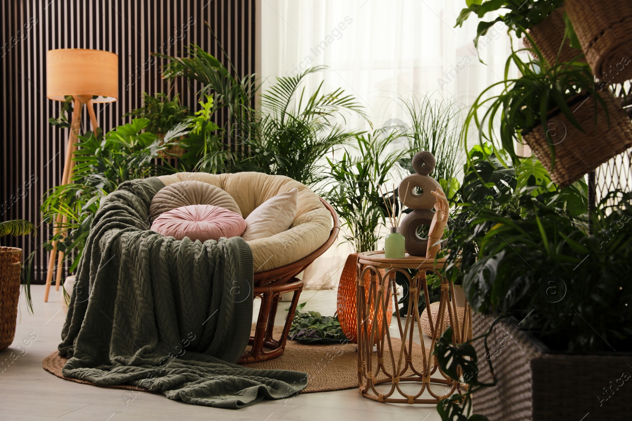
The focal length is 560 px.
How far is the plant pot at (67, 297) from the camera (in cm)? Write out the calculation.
Endpoints: (74, 275), (65, 314)
True size ≈ 22.3 cm
Size in pixels = √((74 − 65)² + (314 − 275)²) = 40 px
Depth = focal length × true size / size in pixels = 560 × 22.3 / 40 = 312.2 cm
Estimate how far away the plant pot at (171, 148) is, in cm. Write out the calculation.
Endpoints: (156, 152), (185, 152)
True size ≈ 20.2 cm
Size in pixels = 185 − 156 = 29 px
Depth = focal length × true size / size in pixels = 560 × 20.2 / 29 = 390.1 cm
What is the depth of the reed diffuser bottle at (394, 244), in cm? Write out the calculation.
Endpoints: (394, 226), (394, 258)
True size ≈ 10.7 cm
Size in pixels = 258 − 226 = 32 px
Depth = focal length × true size / size in pixels = 560 × 10.7 / 32 = 187.2 cm
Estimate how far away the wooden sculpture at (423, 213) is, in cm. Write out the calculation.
Endpoints: (421, 151), (420, 256)
True size ≈ 37.7 cm
Size in pixels = √((421 − 420)² + (256 − 151)²) = 105 px
Depth = focal length × true size / size in pixels = 560 × 37.7 / 105 = 201.1 cm
